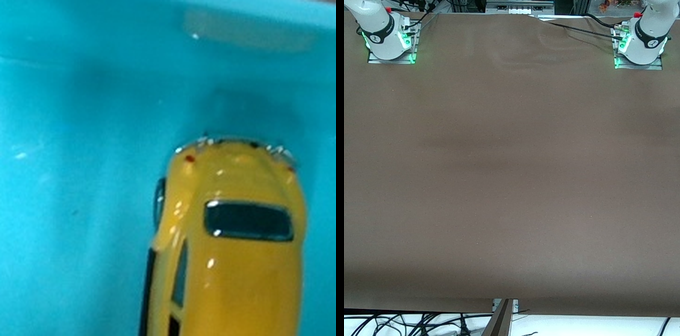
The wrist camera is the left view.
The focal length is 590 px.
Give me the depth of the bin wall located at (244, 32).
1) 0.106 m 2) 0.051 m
1
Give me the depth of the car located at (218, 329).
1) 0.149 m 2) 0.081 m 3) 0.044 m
1
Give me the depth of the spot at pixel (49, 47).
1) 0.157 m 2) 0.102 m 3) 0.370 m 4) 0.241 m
1
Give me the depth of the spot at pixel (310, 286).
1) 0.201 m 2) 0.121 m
1
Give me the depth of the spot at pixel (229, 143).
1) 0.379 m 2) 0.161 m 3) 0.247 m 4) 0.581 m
2
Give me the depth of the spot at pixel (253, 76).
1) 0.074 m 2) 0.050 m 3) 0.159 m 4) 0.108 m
3
